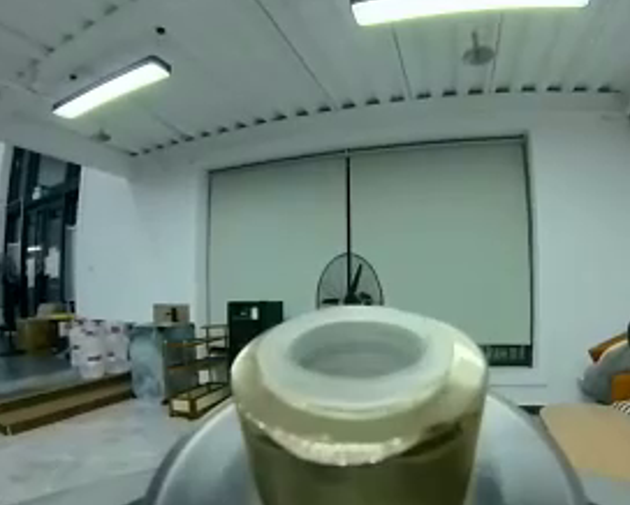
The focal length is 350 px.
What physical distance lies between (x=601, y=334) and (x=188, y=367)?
383.8 cm

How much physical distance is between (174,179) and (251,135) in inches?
47.03

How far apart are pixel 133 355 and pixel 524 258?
418.7 cm

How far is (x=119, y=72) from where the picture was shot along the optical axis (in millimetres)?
2181

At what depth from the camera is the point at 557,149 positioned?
2.720 meters

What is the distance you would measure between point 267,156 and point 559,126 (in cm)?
299.4

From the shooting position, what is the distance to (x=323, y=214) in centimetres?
373.2

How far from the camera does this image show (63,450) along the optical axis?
7.143 feet

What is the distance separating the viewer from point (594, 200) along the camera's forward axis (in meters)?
2.552

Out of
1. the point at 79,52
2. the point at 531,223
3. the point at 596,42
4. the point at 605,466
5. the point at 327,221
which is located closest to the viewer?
the point at 605,466

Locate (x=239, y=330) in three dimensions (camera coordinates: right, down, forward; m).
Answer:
(-0.718, 0.725, 3.245)

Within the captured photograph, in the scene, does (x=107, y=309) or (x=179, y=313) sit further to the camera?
(x=107, y=309)

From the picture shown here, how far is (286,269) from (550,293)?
265.6 centimetres

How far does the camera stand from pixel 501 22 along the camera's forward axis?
1964 millimetres

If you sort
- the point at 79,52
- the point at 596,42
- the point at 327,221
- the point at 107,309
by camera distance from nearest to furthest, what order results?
1. the point at 596,42
2. the point at 79,52
3. the point at 327,221
4. the point at 107,309

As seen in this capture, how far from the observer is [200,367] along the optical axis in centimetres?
329.5

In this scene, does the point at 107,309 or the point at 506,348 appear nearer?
the point at 506,348

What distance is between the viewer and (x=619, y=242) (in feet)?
7.946

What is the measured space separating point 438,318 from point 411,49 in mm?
2356

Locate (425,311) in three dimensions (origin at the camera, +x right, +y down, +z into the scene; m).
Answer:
(1.055, 0.565, 3.218)

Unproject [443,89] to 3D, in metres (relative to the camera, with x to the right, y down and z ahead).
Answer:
(1.144, -1.525, 2.955)

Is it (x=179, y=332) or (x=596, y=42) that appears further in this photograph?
(x=179, y=332)

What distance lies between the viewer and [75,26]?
2025 mm
